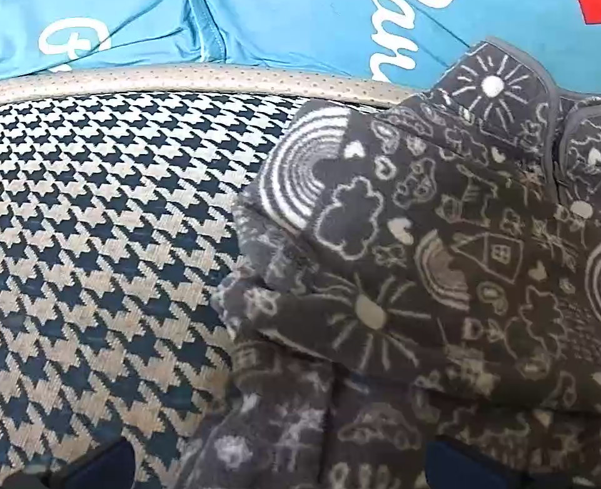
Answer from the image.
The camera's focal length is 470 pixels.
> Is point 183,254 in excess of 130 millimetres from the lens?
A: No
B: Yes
B
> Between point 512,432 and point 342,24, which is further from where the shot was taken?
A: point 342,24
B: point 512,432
A
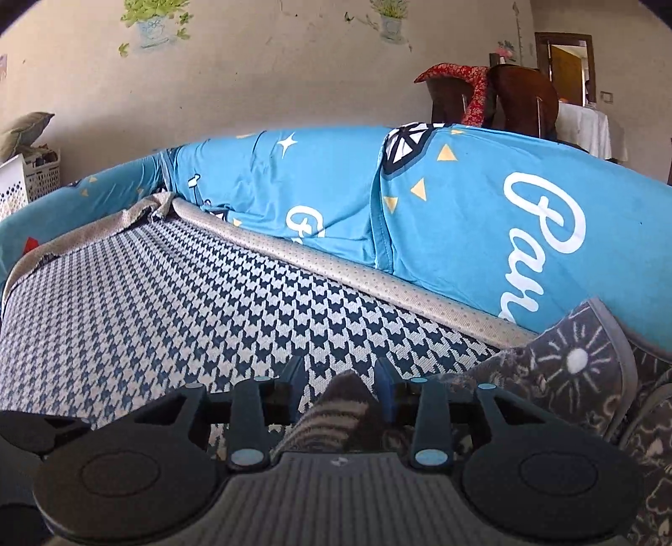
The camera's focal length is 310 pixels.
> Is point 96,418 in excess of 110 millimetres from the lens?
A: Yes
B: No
A
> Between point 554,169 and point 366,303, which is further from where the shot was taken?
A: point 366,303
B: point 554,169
A
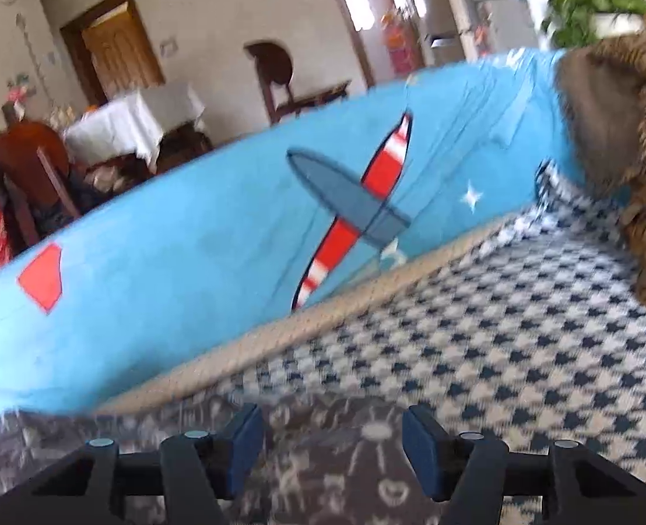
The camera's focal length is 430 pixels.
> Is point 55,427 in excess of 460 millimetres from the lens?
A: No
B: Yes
A
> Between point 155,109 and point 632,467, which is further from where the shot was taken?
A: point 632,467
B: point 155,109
B
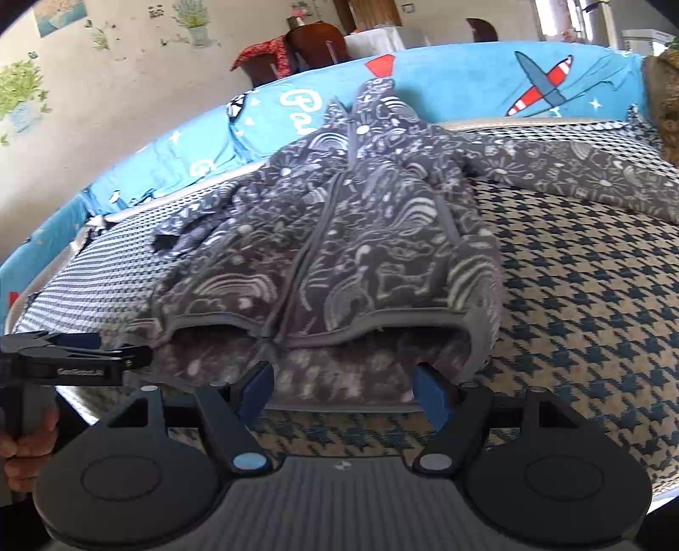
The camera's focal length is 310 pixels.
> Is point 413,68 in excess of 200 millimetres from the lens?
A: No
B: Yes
B
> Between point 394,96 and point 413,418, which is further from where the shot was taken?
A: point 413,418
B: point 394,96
B
